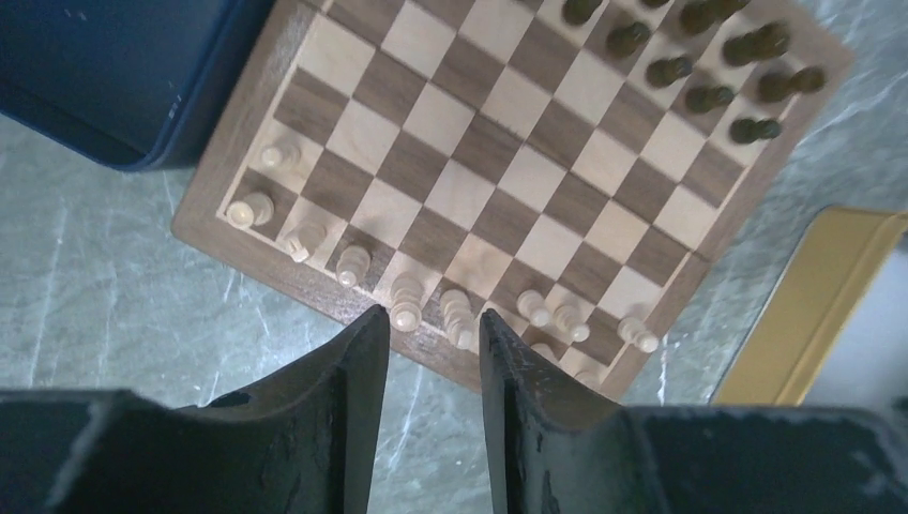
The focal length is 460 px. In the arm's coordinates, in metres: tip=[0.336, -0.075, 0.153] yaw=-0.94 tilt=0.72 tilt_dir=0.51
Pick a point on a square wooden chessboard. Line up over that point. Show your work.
Square wooden chessboard: pixel (518, 174)
Spot straight below the gripper: (422, 254)
Gap right in the picture ≈ 0.054 m
Gap up in the picture ≈ 0.046 m
Picture right, in the arm's axes = (cos(yaw), sin(yaw)) = (cos(-0.94), sin(-0.94)) = (0.590, -0.808)
Picture up, in the arm's axes = (-sin(yaw), cos(yaw)) = (0.808, 0.590)
Move = gap right * picture right + gap up * picture up = 0.054 * (0.590, -0.808) + 0.046 * (0.808, 0.590) = (0.069, -0.016) m
New position = tip + move = (0.336, -0.075) + (0.069, -0.016) = (0.405, -0.091) m
Distance to move = sqrt(0.069^2 + (-0.016)^2) = 0.071 m
Lined up before moving (within 0.02 m)? 0.071 >= 0.02, so no
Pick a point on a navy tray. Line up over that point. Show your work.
Navy tray: pixel (121, 70)
Spot straight below the gripper: (422, 254)
Gap right in the picture ≈ -0.165 m
Gap up in the picture ≈ 0.101 m
Picture right, in the arm's axes = (cos(yaw), sin(yaw)) = (cos(-0.94), sin(-0.94)) = (0.590, -0.808)
Picture up, in the arm's axes = (-sin(yaw), cos(yaw)) = (0.808, 0.590)
Move = gap right * picture right + gap up * picture up = -0.165 * (0.590, -0.808) + 0.101 * (0.808, 0.590) = (-0.016, 0.193) m
New position = tip + move = (0.336, -0.075) + (-0.016, 0.193) = (0.320, 0.118) m
Distance to move = sqrt((-0.016)^2 + 0.193^2) = 0.194 m
Lined up before moving (within 0.02 m)? 0.194 >= 0.02, so no
